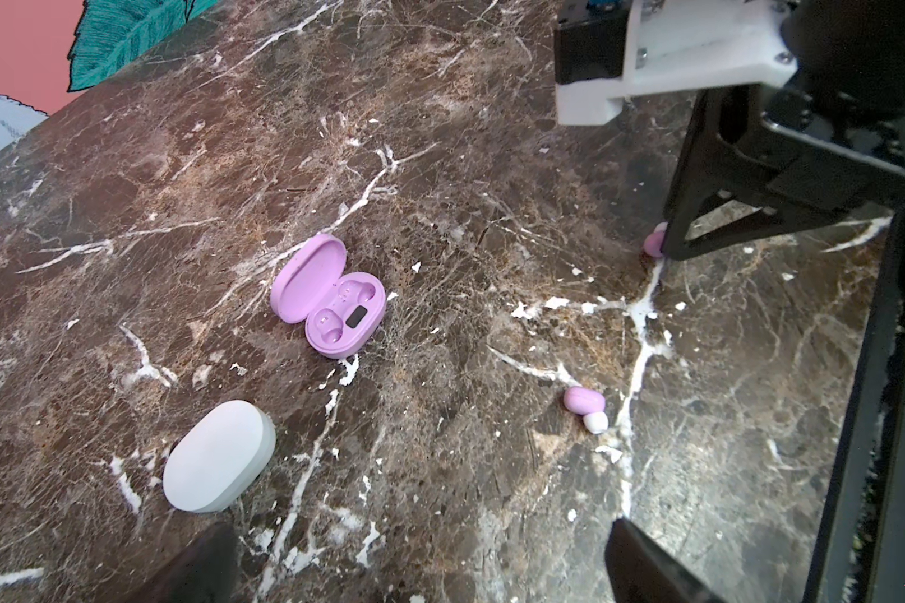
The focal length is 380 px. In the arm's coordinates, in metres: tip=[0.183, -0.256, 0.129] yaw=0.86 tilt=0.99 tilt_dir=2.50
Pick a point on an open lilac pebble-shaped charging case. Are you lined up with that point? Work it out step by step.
Open lilac pebble-shaped charging case: at (326, 306)
Spot straight below the gripper: (436, 549)
Offset right in the image ≈ -0.067 m
Offset up in the image ≈ 0.132 m
Image right, in the arm's axes = (cos(yaw), sin(yaw)) = (cos(0.86), sin(0.86)) = (0.652, 0.758)
Image up, in the arm's axes = (-sin(yaw), cos(yaw)) = (-0.758, 0.652)
Move = offset right × image right + offset up × image up = -0.067 × (0.652, 0.758) + 0.132 × (-0.758, 0.652) = (-0.144, 0.035) m
New position = tip + move = (0.183, -0.256) + (-0.144, 0.035) = (0.039, -0.221) m
Distance to move = √((-0.144)² + 0.035²) = 0.148 m
Lined up (within 0.02 m)? 0.148 ≥ 0.02, so no
